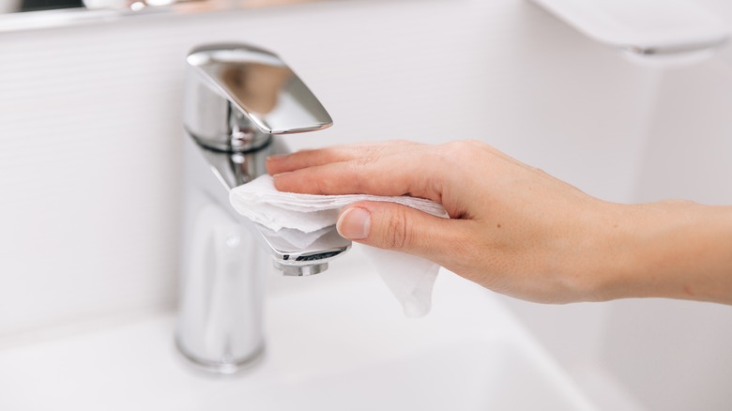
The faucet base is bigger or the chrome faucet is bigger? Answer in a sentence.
The chrome faucet is bigger in reality.
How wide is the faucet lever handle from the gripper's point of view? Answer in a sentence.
That'd be about 4.8 centimetres.
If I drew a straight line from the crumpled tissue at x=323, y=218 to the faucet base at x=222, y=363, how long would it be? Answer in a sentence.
They're about 16.2 centimetres apart.
